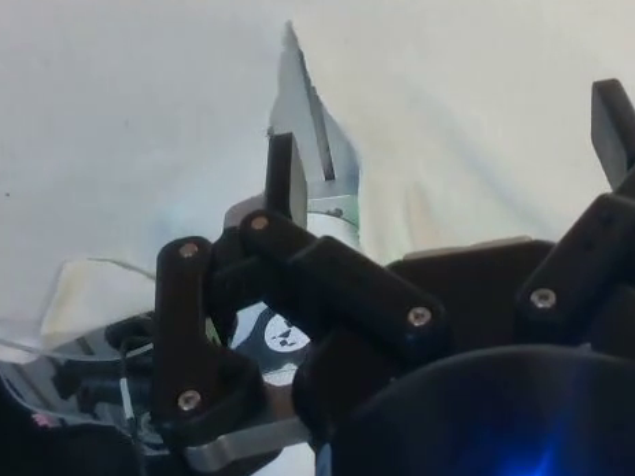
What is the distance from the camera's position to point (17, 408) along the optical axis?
1.018 meters

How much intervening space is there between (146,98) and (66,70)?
0.057 m

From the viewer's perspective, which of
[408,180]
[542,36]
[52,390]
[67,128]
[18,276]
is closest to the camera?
[542,36]

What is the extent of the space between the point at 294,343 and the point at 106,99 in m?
0.225

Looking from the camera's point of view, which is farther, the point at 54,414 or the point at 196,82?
the point at 54,414

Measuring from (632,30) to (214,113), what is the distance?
30.2 cm

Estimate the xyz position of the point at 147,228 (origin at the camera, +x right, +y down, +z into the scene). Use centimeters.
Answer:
(-14.6, -0.8, 72.1)

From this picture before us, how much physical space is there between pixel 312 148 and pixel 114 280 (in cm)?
24.0

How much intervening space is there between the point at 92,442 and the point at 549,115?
2.130 feet

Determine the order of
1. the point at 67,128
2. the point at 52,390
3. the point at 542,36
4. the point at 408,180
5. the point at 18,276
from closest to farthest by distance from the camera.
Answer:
the point at 542,36 → the point at 67,128 → the point at 408,180 → the point at 18,276 → the point at 52,390

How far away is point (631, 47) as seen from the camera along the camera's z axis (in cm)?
58.4

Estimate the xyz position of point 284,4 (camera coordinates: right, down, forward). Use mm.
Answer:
(-22, -154, 553)

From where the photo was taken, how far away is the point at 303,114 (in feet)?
2.043

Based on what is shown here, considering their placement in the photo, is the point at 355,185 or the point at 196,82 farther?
the point at 355,185

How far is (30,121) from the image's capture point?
627 millimetres

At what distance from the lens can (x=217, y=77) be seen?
1.964 ft

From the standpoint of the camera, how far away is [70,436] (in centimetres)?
98.6

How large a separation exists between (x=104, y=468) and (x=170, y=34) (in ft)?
1.907

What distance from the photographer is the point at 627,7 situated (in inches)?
22.05

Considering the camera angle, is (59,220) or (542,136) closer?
(542,136)

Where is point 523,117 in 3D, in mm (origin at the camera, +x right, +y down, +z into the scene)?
(157, -92, 632)

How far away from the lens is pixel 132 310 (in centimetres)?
80.0

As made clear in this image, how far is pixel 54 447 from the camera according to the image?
98.3 centimetres
